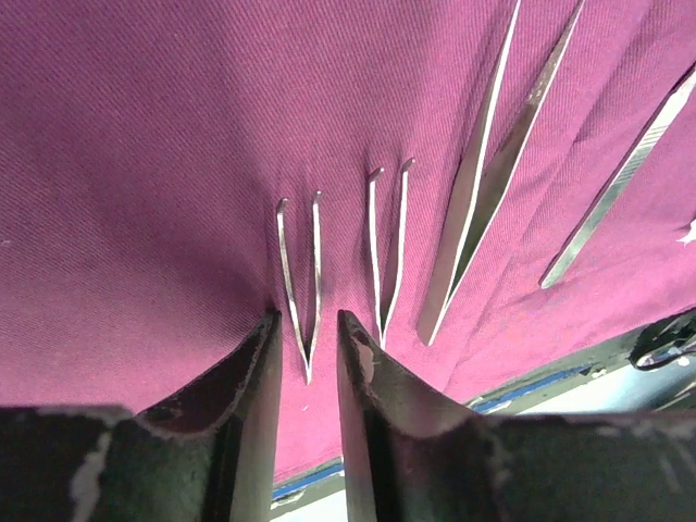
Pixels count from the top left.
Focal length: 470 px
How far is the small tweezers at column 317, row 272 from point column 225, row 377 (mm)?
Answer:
48 mm
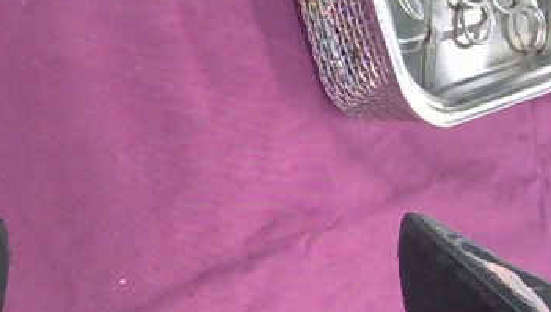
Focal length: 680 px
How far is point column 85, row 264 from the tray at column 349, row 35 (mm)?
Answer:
155 mm
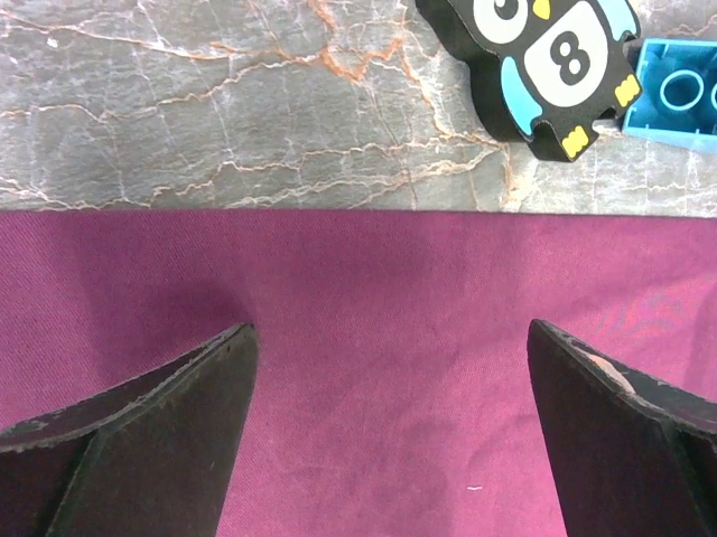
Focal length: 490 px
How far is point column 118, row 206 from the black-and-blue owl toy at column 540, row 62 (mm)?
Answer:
128 mm
